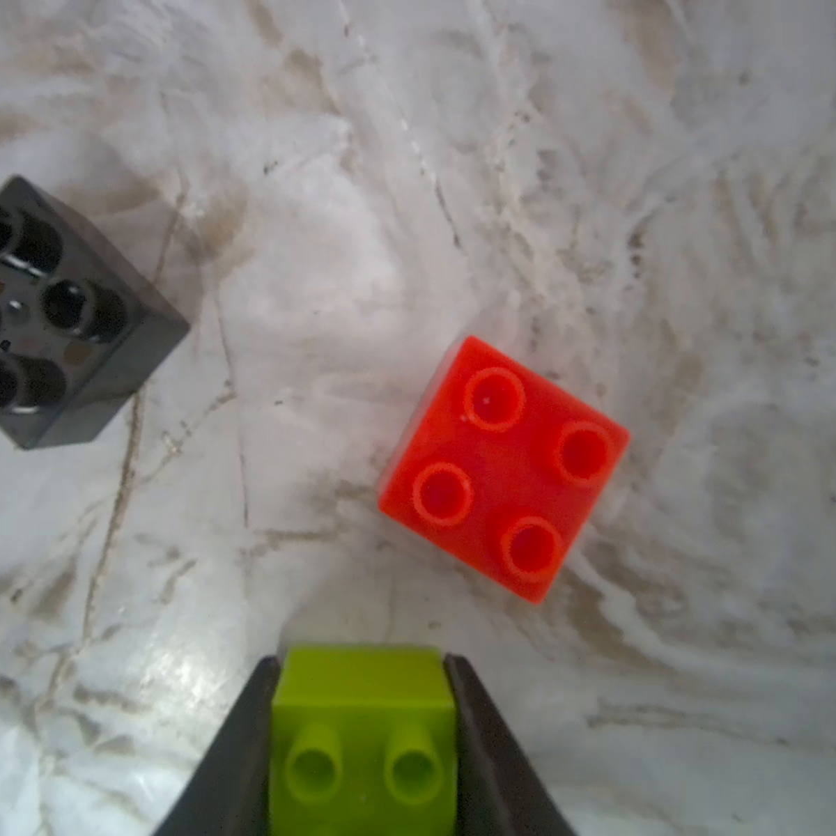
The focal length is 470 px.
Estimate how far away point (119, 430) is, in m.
0.098
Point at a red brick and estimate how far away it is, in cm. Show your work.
Position in the image: (505, 467)
Opposite edges: (415, 416), (586, 520)
Span in pixels = √((586 - 415)² + (520 - 416)²) = 200 px
Physical span ≈ 3.2 cm
Distance from the camera = focal length × physical span / span in pixels = 470 × 3.2 / 200 = 7.5 cm
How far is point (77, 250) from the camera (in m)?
0.077
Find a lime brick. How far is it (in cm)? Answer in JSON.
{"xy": [360, 731], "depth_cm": 7.5}
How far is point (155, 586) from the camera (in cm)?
9.8
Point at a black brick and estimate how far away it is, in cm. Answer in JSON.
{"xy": [44, 319], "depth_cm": 7.5}
